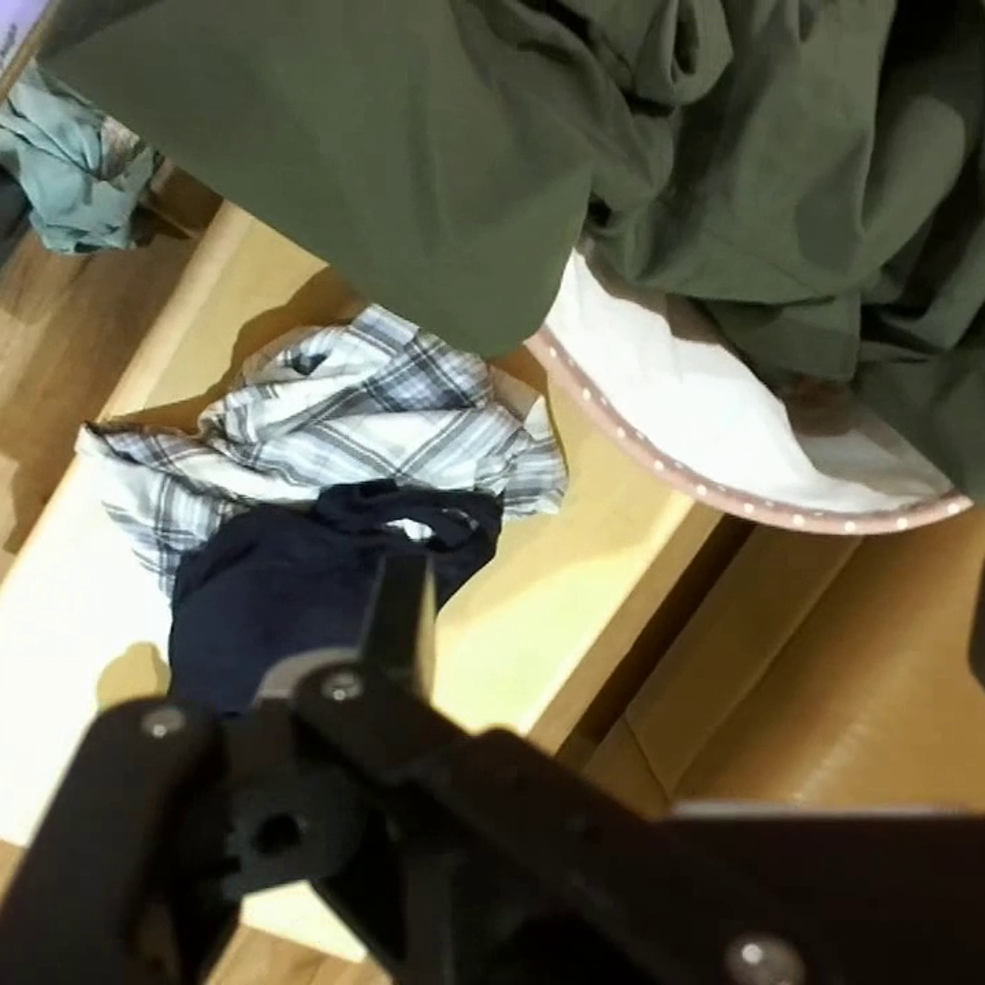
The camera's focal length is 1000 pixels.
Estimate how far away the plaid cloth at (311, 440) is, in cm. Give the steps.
Real span ≈ 33.2 cm
Edge pixels: (101, 485), (498, 401)
Span in the image = √((498 − 101)² + (485 − 401)²) = 406 px
Depth = focal length × real span ÷ span in the image = 1000 × 33.2 ÷ 406 = 81.8 cm
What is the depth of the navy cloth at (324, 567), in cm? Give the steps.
Real span ≈ 28.8 cm
Edge pixels: (168, 651), (468, 491)
Span in the image = √((468 − 168)² + (651 − 491)²) = 340 px
Depth = focal length × real span ÷ span in the image = 1000 × 28.8 ÷ 340 = 84.7 cm
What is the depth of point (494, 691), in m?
0.982
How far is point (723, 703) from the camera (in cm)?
123.4
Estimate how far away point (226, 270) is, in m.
0.796
